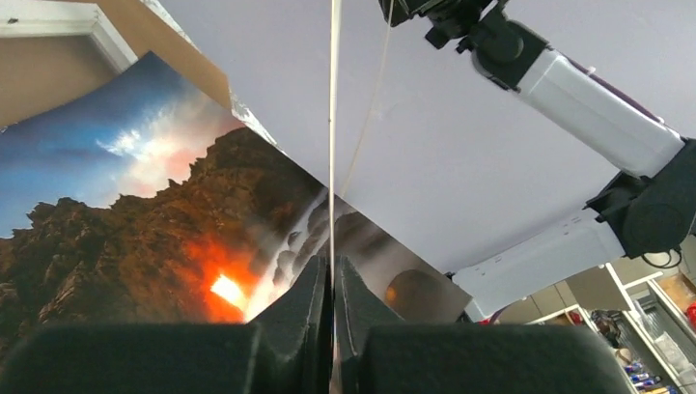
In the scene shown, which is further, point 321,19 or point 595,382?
point 321,19

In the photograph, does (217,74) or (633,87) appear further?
(633,87)

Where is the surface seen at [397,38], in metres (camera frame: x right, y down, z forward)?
(0.078, -0.253, 0.669)

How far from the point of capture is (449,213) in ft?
2.86

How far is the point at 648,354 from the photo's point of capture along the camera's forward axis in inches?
100.52

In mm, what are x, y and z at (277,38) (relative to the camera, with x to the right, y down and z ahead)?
(-111, -250, 656)

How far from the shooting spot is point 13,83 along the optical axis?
28.8 centimetres

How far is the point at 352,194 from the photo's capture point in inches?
32.70

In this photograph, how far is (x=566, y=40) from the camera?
26.73 inches

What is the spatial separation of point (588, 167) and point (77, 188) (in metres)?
0.86

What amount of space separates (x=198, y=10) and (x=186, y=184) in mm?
391

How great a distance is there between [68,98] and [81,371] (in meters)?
0.37

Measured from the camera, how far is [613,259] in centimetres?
48.3

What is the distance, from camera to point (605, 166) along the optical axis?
2.722ft

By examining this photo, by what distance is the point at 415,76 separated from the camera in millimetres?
707

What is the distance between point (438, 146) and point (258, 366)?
0.78 m
